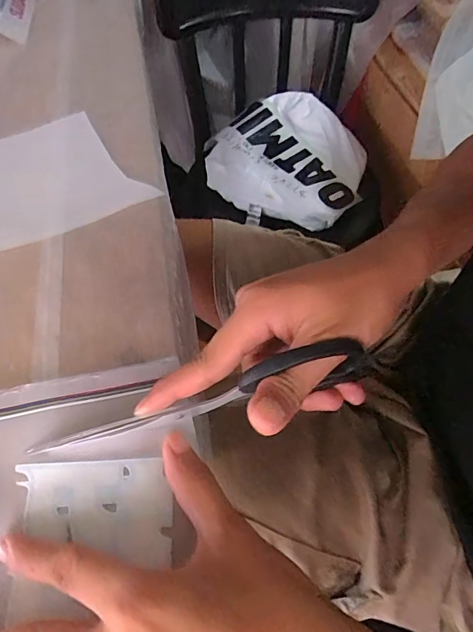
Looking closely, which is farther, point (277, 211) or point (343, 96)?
point (343, 96)

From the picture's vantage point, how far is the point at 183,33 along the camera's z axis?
0.798m

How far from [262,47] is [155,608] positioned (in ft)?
3.152

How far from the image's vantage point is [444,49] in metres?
0.761

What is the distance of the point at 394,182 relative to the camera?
0.832 meters

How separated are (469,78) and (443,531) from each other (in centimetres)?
75.2

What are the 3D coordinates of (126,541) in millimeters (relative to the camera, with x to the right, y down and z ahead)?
(-54, 111, 215)

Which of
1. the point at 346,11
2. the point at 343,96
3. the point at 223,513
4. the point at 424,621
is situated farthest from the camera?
the point at 343,96

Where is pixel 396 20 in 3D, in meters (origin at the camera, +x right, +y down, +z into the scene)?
(0.312, -0.574, 0.849)

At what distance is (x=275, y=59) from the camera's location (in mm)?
889

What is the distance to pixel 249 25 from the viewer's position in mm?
826

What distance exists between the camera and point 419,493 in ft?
1.144

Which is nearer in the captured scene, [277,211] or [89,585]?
[89,585]

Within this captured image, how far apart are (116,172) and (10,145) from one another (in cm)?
10.8

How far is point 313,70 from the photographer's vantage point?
2.936ft

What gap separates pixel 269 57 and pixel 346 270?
2.729ft

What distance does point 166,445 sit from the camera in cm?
22.9

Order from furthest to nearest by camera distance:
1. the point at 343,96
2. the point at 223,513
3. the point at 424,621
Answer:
the point at 343,96, the point at 424,621, the point at 223,513

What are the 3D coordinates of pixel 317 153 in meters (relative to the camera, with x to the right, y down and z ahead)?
(0.163, -0.324, 0.871)

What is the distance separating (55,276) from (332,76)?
81.4 centimetres

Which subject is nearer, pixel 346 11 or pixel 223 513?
pixel 223 513

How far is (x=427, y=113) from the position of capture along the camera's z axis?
723mm

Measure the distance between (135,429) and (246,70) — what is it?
887 mm
